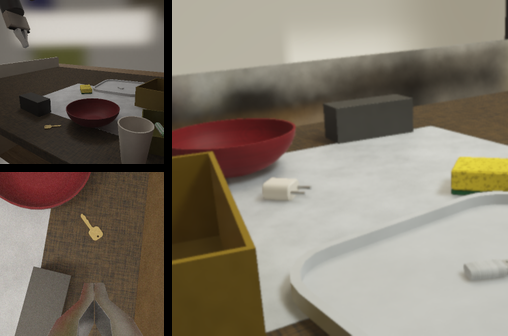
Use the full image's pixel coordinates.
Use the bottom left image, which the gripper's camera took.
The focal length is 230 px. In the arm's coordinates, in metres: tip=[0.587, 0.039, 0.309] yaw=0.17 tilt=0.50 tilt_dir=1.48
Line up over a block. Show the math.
Block: pixel (39, 310)
Going straight down, the gripper lands at: (73, 290)
Error right in the picture ≈ -0.053 m
Error up in the picture ≈ -0.026 m
Picture right, in the arm's axes = (cos(yaw), sin(yaw)) = (cos(0.17), sin(0.17)) = (0.986, 0.169)
Picture up, in the arm's axes = (-sin(yaw), cos(yaw)) = (-0.169, 0.986)
Move = error right × picture right + error up × picture up = -0.053 × (0.986, 0.169) + (-0.026) × (-0.169, 0.986) = (-0.048, -0.035) m
New position = tip + move = (0.587, 0.039) + (-0.048, -0.035) = (0.539, 0.004) m
Distance to move = √((-0.048)² + (-0.035)²) = 0.059 m
Lined up before moving (within 0.02 m)? 0.059 ≥ 0.02, so no
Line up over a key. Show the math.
Key: pixel (92, 230)
Going straight down, the gripper lands at: (73, 290)
Error right in the picture ≈ 0.035 m
Error up in the picture ≈ 0.109 m
Picture right, in the arm's axes = (cos(yaw), sin(yaw)) = (cos(0.17), sin(0.17)) = (0.986, 0.169)
Picture up, in the arm's axes = (-sin(yaw), cos(yaw)) = (-0.169, 0.986)
Move = error right × picture right + error up × picture up = 0.035 × (0.986, 0.169) + 0.109 × (-0.169, 0.986) = (0.016, 0.113) m
New position = tip + move = (0.587, 0.039) + (0.016, 0.113) = (0.603, 0.152) m
Distance to move = √(0.016² + 0.113²) = 0.114 m
Lined up before moving (within 0.02 m)? 0.114 ≥ 0.02, so no
